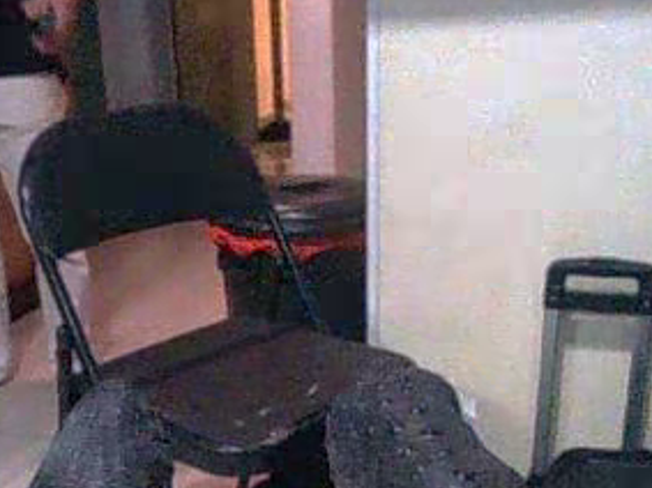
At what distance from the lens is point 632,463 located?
1.179 meters

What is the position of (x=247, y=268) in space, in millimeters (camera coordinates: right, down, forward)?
(-144, 44, 1710)

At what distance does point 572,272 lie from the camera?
134.6 centimetres

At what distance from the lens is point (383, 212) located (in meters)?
1.465

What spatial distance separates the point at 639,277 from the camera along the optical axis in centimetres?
130.7

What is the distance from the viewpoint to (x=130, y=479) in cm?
7.7

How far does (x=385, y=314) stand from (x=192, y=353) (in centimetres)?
37.7

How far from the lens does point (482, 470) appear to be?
0.079 metres

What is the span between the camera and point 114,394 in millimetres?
91

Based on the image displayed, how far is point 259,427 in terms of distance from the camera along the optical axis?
1.023 metres

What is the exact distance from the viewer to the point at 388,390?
0.316 ft

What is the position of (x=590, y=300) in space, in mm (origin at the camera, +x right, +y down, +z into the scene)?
(352, 80, 1333)

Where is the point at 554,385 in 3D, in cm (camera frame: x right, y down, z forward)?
(32.6, 20.8, 140.9)
